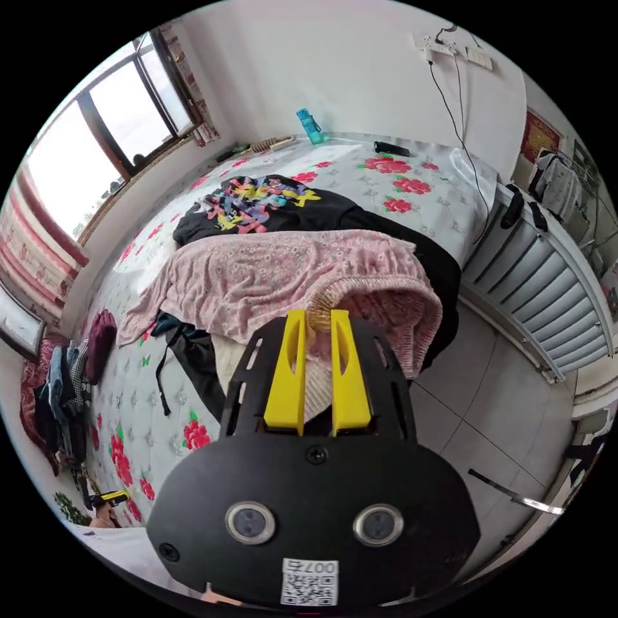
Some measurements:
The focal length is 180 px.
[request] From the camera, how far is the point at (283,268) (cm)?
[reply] about 29.2 cm
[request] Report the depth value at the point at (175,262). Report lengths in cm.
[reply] about 38.7 cm
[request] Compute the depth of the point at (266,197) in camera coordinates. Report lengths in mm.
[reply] about 444 mm
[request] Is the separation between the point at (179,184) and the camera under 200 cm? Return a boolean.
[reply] true
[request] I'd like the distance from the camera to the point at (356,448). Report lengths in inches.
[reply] about 1.8 in
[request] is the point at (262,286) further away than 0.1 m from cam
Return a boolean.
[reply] true
